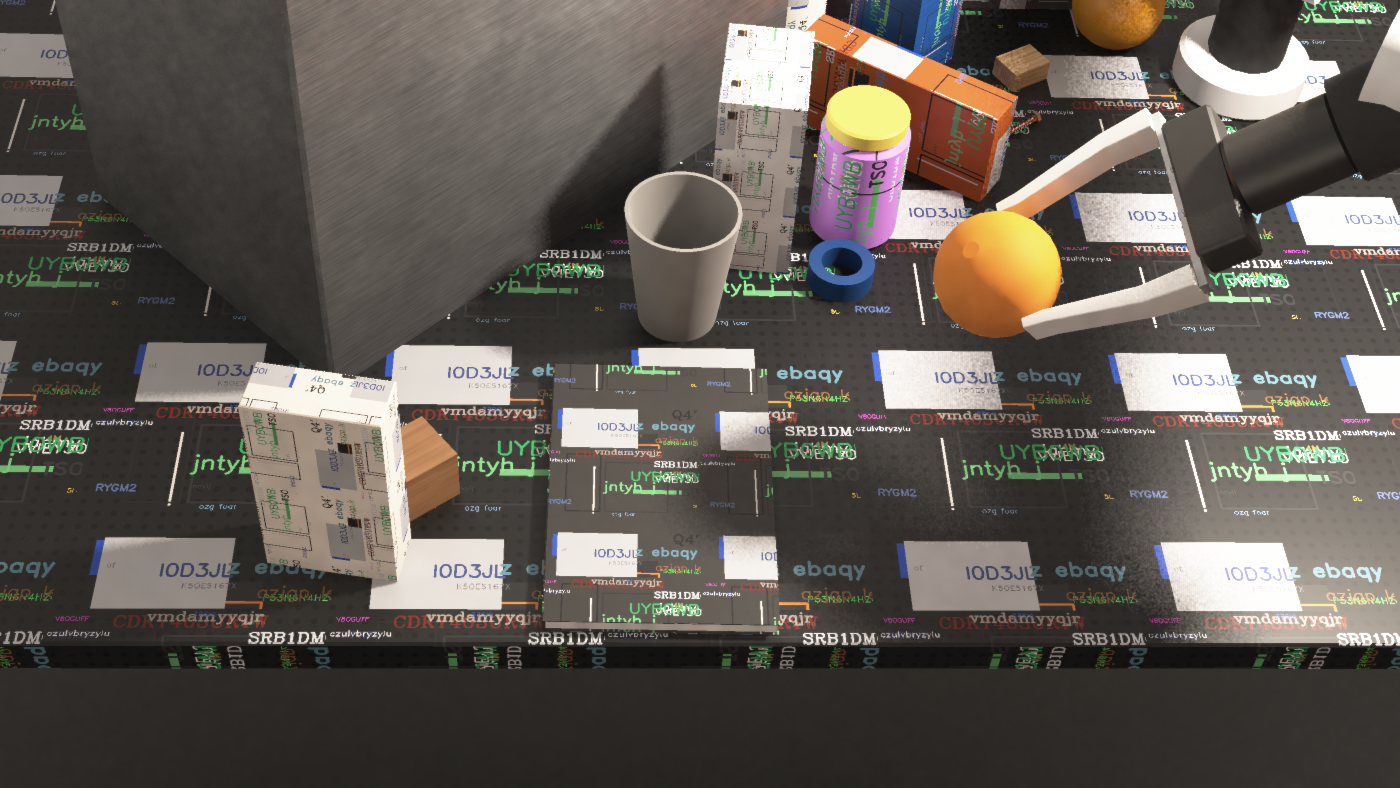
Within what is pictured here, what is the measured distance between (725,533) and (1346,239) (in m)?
0.614

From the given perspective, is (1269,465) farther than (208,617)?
Yes

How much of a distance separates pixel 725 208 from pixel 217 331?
0.392m

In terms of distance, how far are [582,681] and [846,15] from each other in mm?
815

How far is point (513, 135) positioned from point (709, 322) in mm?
204

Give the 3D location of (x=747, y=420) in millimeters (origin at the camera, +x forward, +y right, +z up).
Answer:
(1388, 34, -19)

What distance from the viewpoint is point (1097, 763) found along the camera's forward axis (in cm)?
209.4

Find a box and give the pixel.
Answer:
[327,470]

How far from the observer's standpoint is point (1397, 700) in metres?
2.171

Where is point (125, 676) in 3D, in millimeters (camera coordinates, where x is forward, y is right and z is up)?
(2102, -631, -310)

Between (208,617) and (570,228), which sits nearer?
(208,617)

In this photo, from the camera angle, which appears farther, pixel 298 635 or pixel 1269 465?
pixel 1269 465

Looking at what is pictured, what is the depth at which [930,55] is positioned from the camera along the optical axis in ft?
5.469

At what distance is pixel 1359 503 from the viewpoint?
1382mm

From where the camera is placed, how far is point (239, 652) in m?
1.257

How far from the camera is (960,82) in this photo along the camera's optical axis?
153.9 cm

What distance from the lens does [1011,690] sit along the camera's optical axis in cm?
215.2

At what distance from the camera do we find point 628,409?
1389 mm
